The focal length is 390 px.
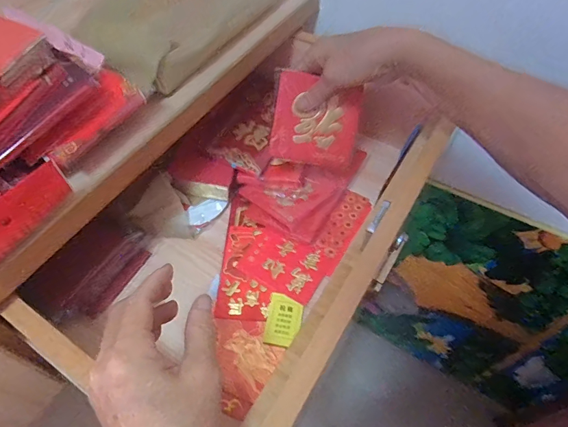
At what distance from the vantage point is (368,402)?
3.648 ft

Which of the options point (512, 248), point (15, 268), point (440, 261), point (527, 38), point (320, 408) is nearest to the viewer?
point (15, 268)

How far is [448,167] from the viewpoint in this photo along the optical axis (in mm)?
602

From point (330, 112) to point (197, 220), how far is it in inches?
7.72

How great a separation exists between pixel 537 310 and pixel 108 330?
70.6cm

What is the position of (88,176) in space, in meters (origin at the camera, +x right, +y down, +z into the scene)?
(-0.167, -0.032, 0.325)

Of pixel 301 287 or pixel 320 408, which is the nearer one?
pixel 301 287

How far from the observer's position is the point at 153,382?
21.0 centimetres

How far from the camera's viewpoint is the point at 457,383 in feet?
3.245

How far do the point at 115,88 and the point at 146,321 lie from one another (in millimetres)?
207

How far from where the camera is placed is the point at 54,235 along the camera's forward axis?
0.306m

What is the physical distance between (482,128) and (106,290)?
40.5cm

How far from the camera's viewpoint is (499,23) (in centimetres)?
42.0

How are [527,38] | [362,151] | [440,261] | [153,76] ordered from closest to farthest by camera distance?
[153,76]
[527,38]
[362,151]
[440,261]

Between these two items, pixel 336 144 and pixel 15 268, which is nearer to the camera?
pixel 15 268

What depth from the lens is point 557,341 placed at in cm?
70.4

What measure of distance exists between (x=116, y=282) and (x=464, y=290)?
61.7 centimetres

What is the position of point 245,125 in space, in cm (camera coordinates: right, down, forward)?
(-5.2, -11.8, 52.2)

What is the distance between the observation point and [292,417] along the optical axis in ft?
0.814

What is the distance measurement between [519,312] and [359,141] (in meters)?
0.441

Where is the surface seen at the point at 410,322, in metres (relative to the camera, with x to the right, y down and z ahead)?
(0.300, 0.260, 0.944)

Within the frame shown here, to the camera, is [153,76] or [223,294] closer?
[153,76]

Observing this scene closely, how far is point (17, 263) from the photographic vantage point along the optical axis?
0.938 feet
